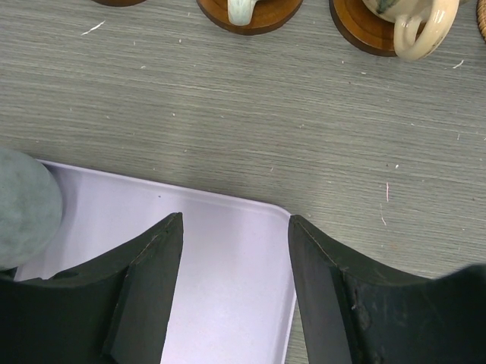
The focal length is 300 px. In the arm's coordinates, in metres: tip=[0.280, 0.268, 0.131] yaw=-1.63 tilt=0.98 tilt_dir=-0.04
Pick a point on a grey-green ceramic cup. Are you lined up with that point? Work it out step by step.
Grey-green ceramic cup: pixel (26, 201)
Where the gripper would land if lowered vertically: (240, 219)
Gap right in the picture ≈ -0.135 m
Gap up in the picture ≈ 0.012 m
Picture right, in the arm's axes = (cos(yaw), sin(yaw)) = (cos(-1.63), sin(-1.63)) = (-0.059, -0.998)
Picture up, in the arm's axes = (-sin(yaw), cos(yaw)) = (0.998, -0.059)
Move = gap right * picture right + gap up * picture up = -0.135 * (-0.059, -0.998) + 0.012 * (0.998, -0.059) = (0.020, 0.134) m
New position = tip + move = (0.280, 0.268) + (0.020, 0.134) = (0.300, 0.402) m
Distance to move = sqrt(0.020^2 + 0.134^2) = 0.135 m
Lined up (within 0.02 m)? 0.135 >= 0.02, so no
